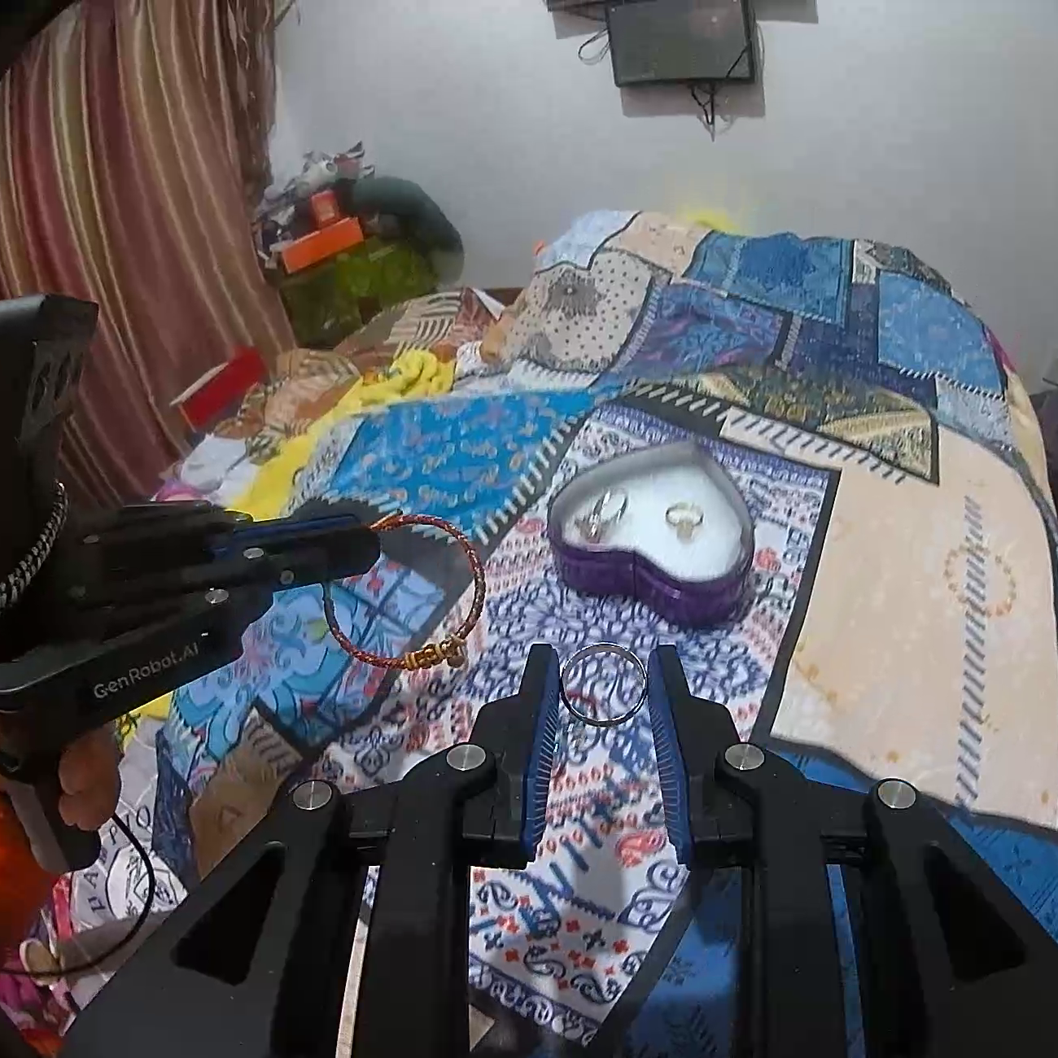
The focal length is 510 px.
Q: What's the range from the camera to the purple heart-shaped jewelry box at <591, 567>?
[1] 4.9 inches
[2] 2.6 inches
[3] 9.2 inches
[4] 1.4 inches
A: [3]
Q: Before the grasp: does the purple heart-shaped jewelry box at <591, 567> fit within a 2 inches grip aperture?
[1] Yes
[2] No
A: [2]
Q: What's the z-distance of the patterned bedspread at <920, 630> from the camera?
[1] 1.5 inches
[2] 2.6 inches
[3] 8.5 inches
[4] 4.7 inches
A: [3]
